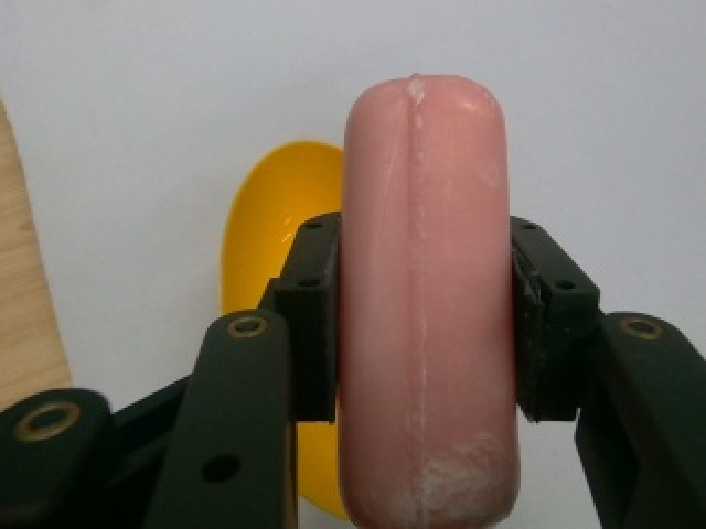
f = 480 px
[request] Which is closer to where the photo was taken from, point <131, 428> or point <685, 314>?
[reply] Point <131, 428>
[request] Which of the pink sausage-shaped toy located at <426, 309> and point <561, 60> is at the front, depth-wise?
[reply] The pink sausage-shaped toy located at <426, 309>
[request] Taking depth into account, what's the distance between point <561, 60> and the pink sausage located at <422, 274>? Give it in inches.
[reply] Roughly 9.5in
